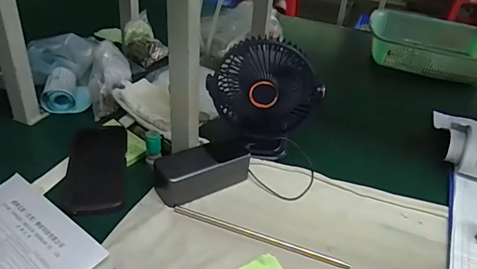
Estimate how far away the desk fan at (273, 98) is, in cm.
62.0
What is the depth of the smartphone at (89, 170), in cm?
58.4
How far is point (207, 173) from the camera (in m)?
0.55
